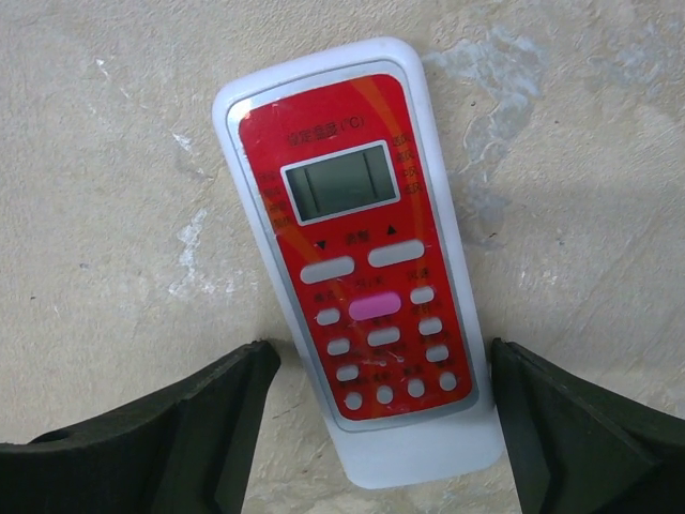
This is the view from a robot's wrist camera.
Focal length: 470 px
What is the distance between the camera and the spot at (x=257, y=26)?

4.9 in.

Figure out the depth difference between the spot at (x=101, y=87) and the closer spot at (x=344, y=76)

1.0 in.

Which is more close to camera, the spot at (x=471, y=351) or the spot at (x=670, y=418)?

The spot at (x=670, y=418).

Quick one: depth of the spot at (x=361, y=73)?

4.2 in.

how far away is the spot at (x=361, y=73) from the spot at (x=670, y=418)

3.7 in.

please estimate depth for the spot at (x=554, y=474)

3.6 in.

